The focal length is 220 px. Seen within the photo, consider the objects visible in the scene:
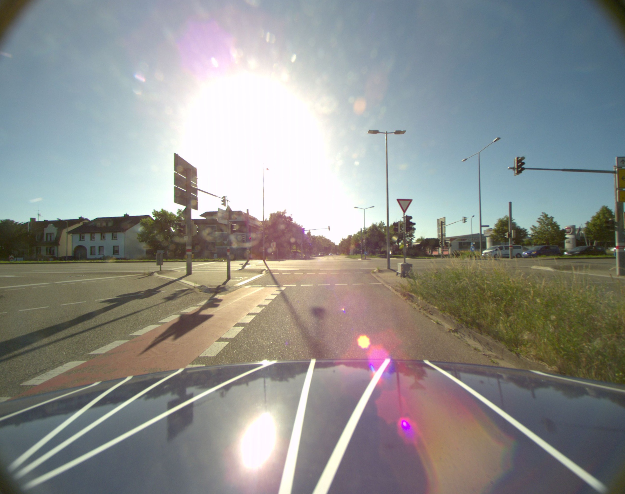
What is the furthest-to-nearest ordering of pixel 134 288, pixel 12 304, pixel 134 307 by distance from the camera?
pixel 134 288 > pixel 12 304 > pixel 134 307

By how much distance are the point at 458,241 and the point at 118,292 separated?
68.4 metres

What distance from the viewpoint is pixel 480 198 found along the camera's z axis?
23998mm

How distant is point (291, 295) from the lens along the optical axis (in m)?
7.73

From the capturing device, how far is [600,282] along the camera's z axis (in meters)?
10.00

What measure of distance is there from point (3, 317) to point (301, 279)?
9431 mm

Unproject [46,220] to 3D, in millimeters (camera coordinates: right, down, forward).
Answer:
(-68973, -7359, 56727)

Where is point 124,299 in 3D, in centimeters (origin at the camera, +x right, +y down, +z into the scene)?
(-649, 171, 751)

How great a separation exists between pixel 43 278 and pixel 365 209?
3512 cm

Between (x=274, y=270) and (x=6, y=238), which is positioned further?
(x=6, y=238)

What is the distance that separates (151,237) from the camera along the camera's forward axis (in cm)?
4294

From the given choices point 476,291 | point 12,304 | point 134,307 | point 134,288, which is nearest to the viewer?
point 476,291

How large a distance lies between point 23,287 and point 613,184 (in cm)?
2896

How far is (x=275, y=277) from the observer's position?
39.5 feet

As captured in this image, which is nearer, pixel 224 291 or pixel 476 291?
pixel 476 291

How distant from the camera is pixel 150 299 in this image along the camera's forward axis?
7.53 metres

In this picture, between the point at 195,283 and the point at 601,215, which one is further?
the point at 601,215

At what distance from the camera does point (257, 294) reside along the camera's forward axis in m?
7.96

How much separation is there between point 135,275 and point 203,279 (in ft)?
19.5

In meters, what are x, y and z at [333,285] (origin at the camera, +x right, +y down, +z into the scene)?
(0.89, 1.58, 9.73)

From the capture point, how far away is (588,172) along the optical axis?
36.6ft

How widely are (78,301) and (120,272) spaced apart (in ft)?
32.2

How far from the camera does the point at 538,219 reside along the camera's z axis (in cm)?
4661
